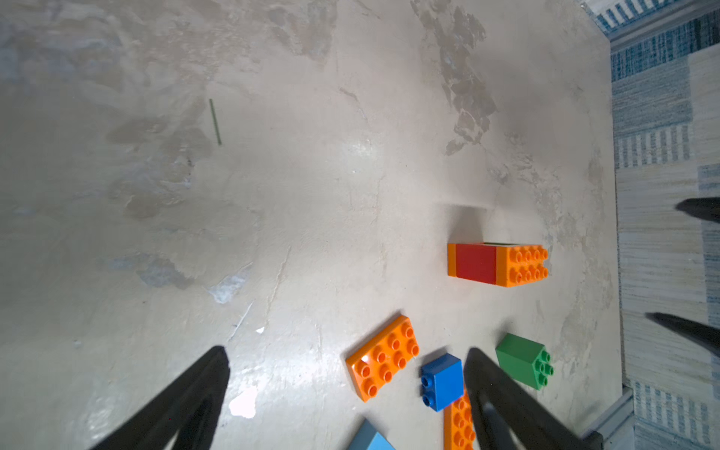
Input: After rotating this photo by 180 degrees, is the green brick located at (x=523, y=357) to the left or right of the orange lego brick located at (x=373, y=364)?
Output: Left.
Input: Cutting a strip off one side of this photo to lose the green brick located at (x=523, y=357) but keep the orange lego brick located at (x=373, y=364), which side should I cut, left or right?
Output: Right.
